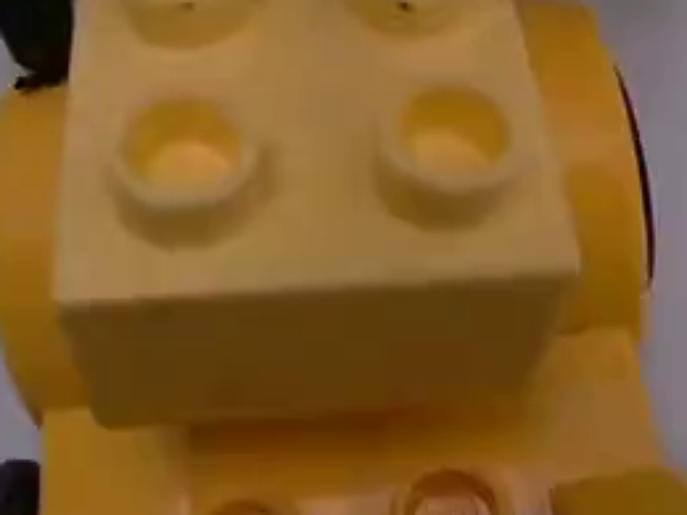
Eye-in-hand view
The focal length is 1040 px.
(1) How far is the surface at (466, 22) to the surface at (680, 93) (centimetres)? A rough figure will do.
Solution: 6 cm
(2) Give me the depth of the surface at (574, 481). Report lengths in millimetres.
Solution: 78 mm
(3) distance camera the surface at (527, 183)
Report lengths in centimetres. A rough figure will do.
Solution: 6 cm
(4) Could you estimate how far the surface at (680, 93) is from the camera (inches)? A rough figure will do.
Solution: 5 in
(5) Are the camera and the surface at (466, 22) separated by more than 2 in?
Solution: yes
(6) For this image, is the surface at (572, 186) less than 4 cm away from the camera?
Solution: no
